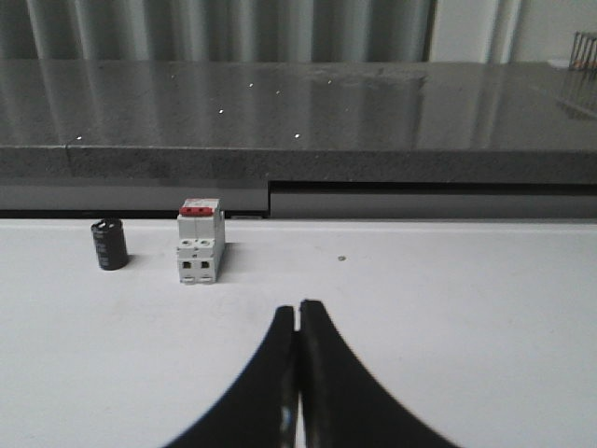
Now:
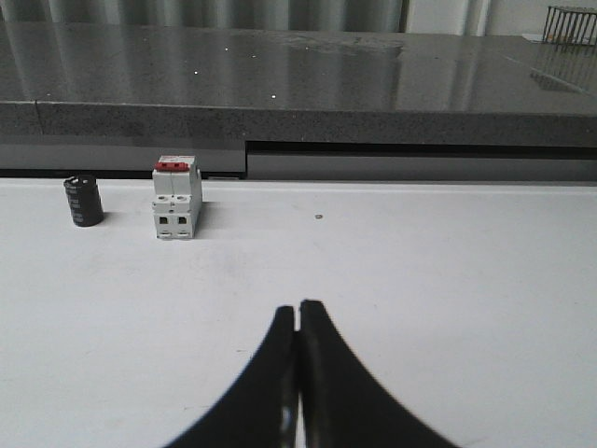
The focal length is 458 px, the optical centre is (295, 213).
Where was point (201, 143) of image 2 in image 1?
[224, 183]
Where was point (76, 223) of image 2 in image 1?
[101, 267]
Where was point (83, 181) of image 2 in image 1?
[110, 225]
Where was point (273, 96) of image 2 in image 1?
[297, 135]
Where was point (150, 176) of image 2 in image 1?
[174, 217]
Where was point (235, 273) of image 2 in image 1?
[257, 320]
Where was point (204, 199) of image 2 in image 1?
[227, 240]
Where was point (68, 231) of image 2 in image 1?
[94, 275]
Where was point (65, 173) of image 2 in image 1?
[92, 213]
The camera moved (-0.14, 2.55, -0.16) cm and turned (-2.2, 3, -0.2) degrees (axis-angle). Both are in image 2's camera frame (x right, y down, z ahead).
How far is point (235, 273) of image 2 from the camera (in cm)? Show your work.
In image 1: (257, 320)
Lens distortion: small
Without the rotation = (257, 320) rotated by (2.2, -3, 0.2) degrees = (233, 302)
Disparity in y = 302 - 273 = 29 px
Pixels from centre = 302 - 213 = 89 px
Depth = (focal length * move down - pixels from centre * move ahead) / disparity = (458 * 2.55 - 89 * (-0.16)) / 29 = (1167.9 - (-14.24)) / 29 = 1182.14 / 29 = 40.8 cm
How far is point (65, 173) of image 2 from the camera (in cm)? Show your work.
In image 1: (92, 213)
Lens distortion: small
Without the rotation = (92, 213) rotated by (2.2, -3, 0.2) degrees = (62, 194)
Disparity in y = 194 - 173 = 21 px
Pixels from centre = 194 - 213 = -19 px
Depth = (focal length * move down - pixels from centre * move ahead) / disparity = (458 * 2.55 - (-19) * (-0.16)) / 21 = (1167.9 - 3.04) / 21 = 1164.86 / 21 = 55.5 cm
